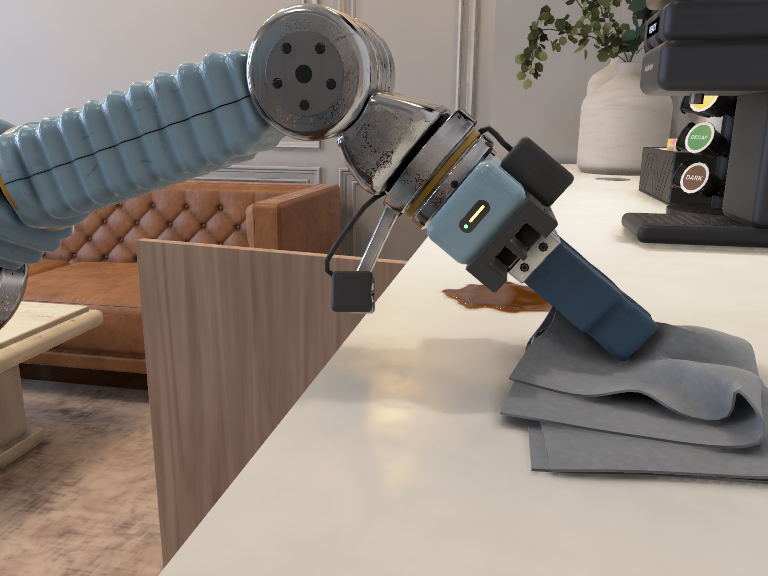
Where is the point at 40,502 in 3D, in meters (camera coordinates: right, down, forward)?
(-0.970, 0.606, 1.829)

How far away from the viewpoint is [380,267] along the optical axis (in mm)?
857

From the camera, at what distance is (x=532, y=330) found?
43.9cm

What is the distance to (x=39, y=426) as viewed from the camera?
228.7 cm

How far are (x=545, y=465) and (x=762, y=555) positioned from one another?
0.08 m

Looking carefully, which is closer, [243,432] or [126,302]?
[243,432]

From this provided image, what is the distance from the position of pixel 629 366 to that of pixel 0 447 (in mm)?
2186

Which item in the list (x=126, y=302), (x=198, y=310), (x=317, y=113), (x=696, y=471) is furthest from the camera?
(x=126, y=302)

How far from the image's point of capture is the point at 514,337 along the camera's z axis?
0.42m

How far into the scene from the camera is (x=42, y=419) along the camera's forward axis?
2.34m

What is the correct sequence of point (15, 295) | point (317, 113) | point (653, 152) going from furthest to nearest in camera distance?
1. point (653, 152)
2. point (15, 295)
3. point (317, 113)

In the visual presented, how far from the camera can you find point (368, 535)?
0.22 metres

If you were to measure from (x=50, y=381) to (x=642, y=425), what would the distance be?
9.343 feet

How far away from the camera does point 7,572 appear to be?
5.063 ft

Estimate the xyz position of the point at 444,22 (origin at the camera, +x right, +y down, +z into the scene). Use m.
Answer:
(0.254, -1.115, 2.720)

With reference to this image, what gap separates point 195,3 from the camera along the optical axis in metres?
2.90

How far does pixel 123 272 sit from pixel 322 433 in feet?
8.82

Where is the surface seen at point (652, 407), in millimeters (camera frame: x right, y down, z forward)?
(129, 57, 311)

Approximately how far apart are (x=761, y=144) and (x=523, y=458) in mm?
640

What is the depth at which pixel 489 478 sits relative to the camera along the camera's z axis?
0.25 m

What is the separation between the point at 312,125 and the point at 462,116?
0.265 feet

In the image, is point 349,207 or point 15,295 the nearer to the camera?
point 15,295

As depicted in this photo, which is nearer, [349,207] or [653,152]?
[653,152]
